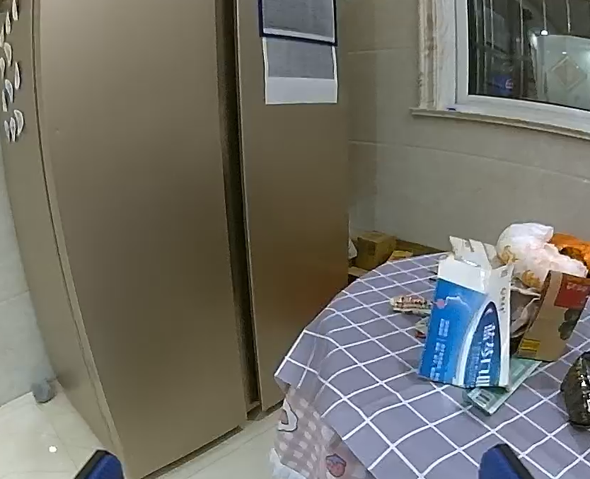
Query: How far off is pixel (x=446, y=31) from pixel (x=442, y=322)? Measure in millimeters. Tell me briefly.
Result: Straight-line distance, pixel (x=442, y=322) to pixel (x=446, y=31): 1441 millimetres.
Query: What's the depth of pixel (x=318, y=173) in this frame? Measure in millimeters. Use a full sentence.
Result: The depth of pixel (x=318, y=173) is 1267 millimetres.
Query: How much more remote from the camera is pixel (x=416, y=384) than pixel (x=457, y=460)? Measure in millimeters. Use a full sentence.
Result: The distance from the camera to pixel (x=416, y=384) minus the distance to pixel (x=457, y=460) comes out to 90 millimetres.
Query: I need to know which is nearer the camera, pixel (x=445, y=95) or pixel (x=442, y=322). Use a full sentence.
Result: Between pixel (x=442, y=322) and pixel (x=445, y=95), the nearer to the camera turns out to be pixel (x=442, y=322).
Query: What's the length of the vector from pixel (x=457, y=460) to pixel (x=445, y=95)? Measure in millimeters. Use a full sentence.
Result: Pixel (x=457, y=460) and pixel (x=445, y=95) are 1484 millimetres apart.
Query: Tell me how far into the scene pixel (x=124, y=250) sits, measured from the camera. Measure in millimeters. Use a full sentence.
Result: The z-distance from the camera to pixel (x=124, y=250) is 884 millimetres.
